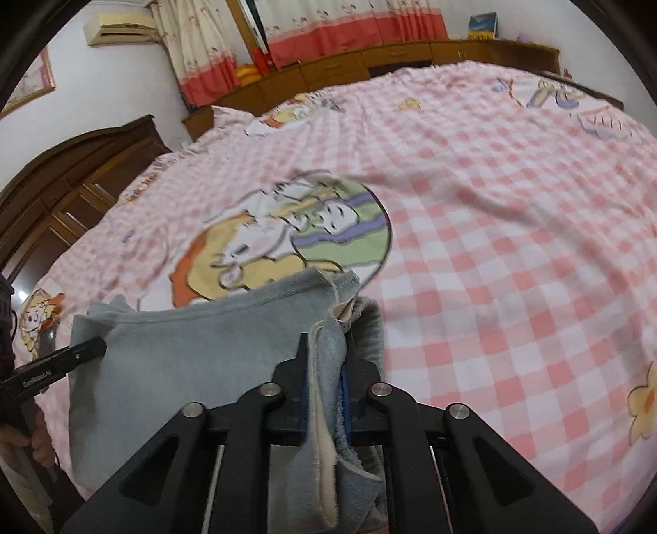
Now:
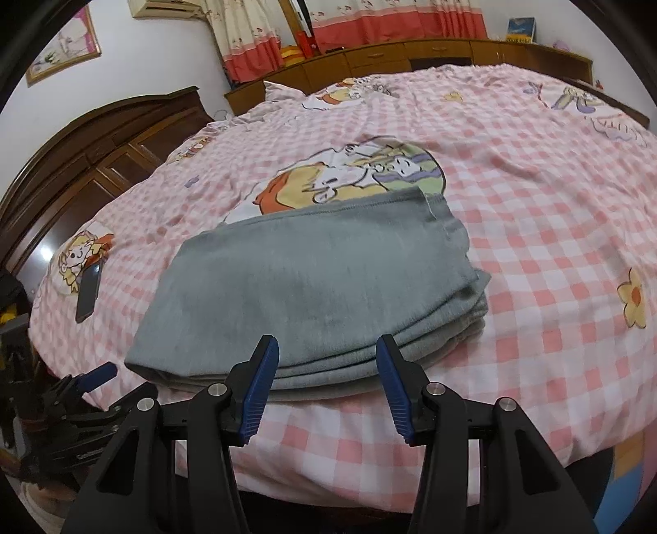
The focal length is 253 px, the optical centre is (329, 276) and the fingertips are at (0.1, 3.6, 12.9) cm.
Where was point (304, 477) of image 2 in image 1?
out of view
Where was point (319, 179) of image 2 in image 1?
[230, 247]
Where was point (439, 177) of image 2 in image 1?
[382, 230]
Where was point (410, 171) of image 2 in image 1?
[343, 223]
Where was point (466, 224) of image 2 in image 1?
[416, 322]
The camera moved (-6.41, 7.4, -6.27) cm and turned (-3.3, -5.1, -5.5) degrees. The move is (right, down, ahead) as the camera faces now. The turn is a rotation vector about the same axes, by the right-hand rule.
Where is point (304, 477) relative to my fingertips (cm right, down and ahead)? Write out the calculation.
Same point in image 1: out of view, so can't triangulate
Depth ≈ 12.4 cm
Right of the camera ≈ -1.6 cm
Down from the camera ≈ 13.0 cm
From the fingertips = (right, down, depth) - fingertips = (-1.6, 13.0, 12.4) - (0.1, 3.6, 12.9) = (-1.7, 9.4, -0.5) cm
Between the fingers? no
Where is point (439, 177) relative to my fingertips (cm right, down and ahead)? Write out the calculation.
Same point in image 1: (382, 230)
Lens distortion: too large to triangulate
Depth ≈ 27.7 cm
Right of the camera ≈ 13.7 cm
Down from the camera ≈ -12.3 cm
From the fingertips = (right, down, depth) - fingertips = (13.7, -12.3, 27.7) - (0.1, 3.6, 12.9) = (13.6, -15.9, 14.8) cm
Between the fingers? no
